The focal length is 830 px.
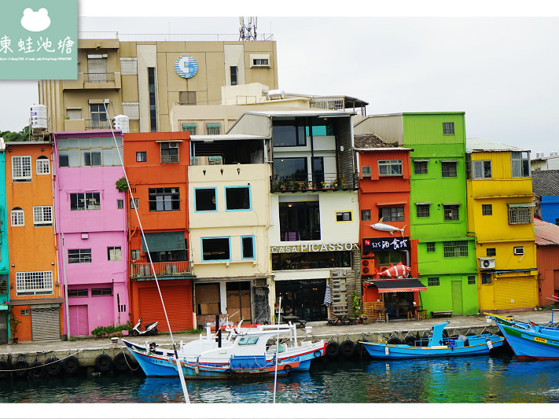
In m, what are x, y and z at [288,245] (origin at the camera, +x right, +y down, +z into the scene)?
(0.51, 1.96, 45.14)

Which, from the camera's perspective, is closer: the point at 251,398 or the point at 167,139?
the point at 251,398

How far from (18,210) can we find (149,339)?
982cm

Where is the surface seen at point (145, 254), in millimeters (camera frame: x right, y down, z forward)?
(-7085, 2362, 43757)

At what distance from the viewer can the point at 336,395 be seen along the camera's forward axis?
108 ft

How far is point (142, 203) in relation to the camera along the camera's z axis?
43880 mm

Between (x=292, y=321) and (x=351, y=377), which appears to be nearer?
(x=351, y=377)

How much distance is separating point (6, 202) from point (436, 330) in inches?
895

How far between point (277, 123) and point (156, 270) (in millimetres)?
10526

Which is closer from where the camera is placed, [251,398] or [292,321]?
[251,398]

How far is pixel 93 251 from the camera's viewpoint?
43.5 meters

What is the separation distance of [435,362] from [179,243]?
14639mm

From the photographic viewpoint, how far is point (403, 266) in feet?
150

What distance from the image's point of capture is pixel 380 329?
42068mm

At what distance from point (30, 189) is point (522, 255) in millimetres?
27465

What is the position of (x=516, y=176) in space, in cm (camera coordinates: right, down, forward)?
(1357, -189, 4790)

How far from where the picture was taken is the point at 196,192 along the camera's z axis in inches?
1755

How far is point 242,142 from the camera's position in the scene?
4870 centimetres

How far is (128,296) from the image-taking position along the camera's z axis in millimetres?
43403

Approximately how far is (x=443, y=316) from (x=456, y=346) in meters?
5.85

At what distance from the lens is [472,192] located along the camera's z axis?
155 feet
